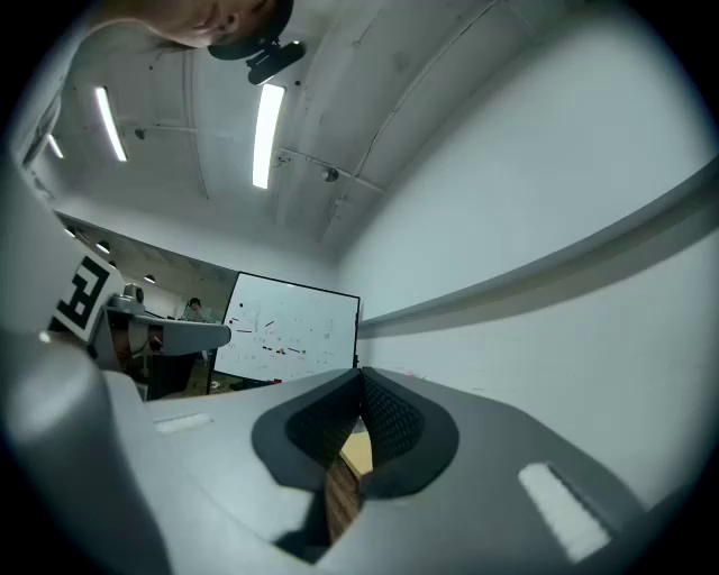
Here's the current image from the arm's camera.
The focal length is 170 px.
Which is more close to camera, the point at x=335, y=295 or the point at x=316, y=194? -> The point at x=335, y=295 is the nearer one.
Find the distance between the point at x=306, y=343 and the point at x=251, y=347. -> That's roughly 0.45 m.
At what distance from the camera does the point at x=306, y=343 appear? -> Somewhere near 1.34 m.
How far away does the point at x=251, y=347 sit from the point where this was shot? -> That's 1.16 m.
